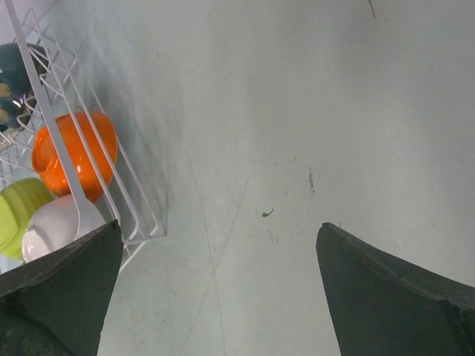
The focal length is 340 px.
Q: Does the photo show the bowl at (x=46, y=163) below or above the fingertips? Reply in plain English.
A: The bowl at (x=46, y=163) appears above the fingertips in the photo.
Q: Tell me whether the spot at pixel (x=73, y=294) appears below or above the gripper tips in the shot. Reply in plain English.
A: In the shot, the spot at pixel (x=73, y=294) is below the gripper tips.
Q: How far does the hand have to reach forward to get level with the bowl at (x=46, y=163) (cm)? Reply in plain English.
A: The bowl at (x=46, y=163) is 18.4 cm ahead.
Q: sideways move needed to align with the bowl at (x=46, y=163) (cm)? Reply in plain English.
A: Just about 19.5 cm to the left.
